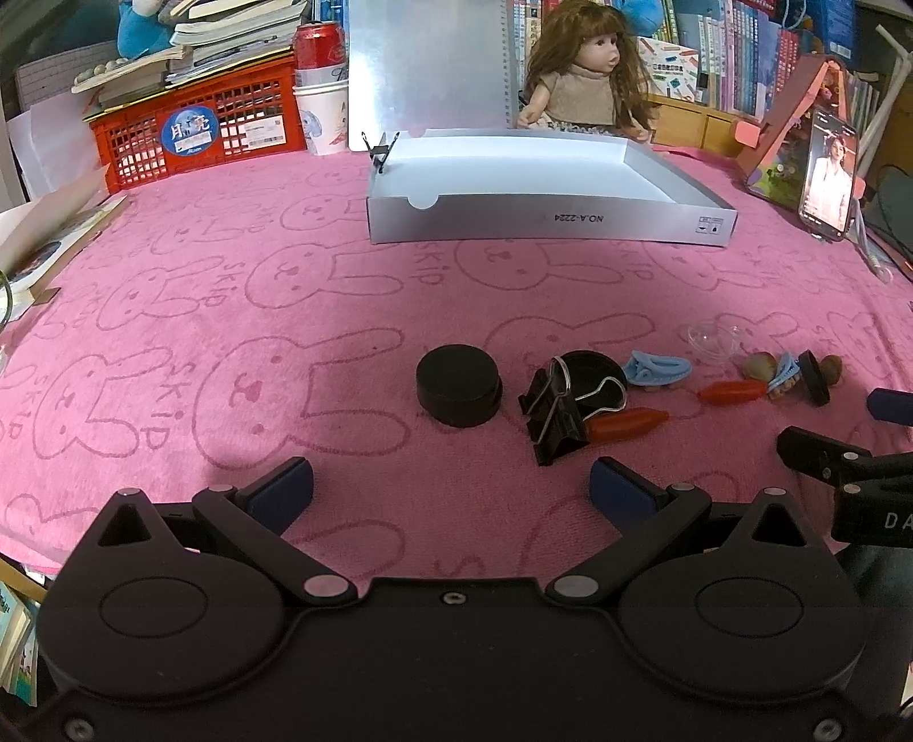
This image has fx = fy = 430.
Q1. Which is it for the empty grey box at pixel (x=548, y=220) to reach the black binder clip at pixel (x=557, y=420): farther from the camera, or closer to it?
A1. Closer.

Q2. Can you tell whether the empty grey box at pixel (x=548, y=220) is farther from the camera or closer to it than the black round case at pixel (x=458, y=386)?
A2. Farther.

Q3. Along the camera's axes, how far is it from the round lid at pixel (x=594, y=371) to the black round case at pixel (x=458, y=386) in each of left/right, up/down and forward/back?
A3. 6.1 centimeters to the left, then 0.5 centimeters down, then 1.5 centimeters back.

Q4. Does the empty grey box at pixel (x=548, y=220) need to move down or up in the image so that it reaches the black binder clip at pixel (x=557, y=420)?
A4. Down.

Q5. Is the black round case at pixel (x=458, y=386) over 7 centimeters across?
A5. No.

